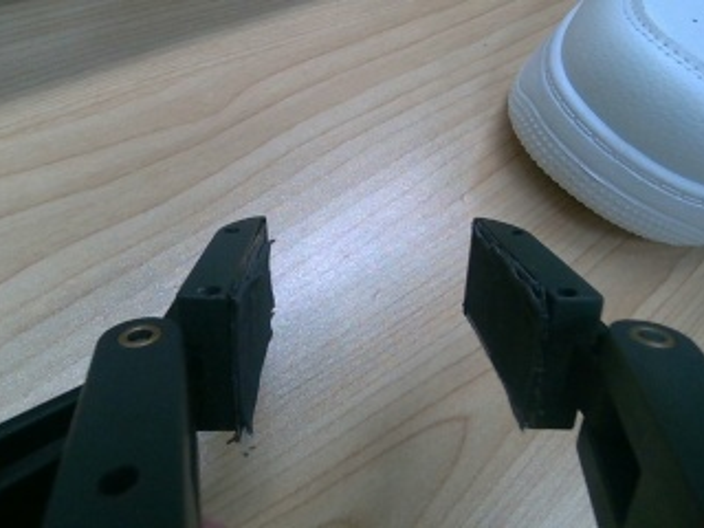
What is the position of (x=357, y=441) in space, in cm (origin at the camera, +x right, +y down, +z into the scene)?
(0.1, 4.5, 12.0)

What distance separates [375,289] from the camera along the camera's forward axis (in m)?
0.14

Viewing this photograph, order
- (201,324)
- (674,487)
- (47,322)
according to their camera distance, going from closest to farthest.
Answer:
(674,487), (201,324), (47,322)

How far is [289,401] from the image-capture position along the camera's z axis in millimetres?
121

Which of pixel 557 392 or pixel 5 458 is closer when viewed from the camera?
pixel 5 458

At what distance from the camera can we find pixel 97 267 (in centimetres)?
12.4

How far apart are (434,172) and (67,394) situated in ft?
0.43

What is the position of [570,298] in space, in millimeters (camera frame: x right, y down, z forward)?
(35, 5, 77)

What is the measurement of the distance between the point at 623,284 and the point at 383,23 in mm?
136

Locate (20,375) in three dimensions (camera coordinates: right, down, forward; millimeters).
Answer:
(-78, 26, 109)

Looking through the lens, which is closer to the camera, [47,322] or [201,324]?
[201,324]

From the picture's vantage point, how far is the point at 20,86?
0.14 metres

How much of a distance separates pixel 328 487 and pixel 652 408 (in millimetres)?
78

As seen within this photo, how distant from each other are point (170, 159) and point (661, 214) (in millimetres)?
151

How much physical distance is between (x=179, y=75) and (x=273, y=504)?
13.6 cm

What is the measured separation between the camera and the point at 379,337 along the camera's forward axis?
0.440 feet

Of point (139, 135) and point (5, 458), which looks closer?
point (5, 458)

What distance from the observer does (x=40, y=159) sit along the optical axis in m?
0.13

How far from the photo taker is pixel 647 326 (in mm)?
74

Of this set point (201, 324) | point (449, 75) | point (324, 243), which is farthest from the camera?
point (449, 75)

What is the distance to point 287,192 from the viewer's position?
148 mm

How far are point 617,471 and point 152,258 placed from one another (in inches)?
4.51

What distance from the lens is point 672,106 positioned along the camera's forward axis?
0.13 m
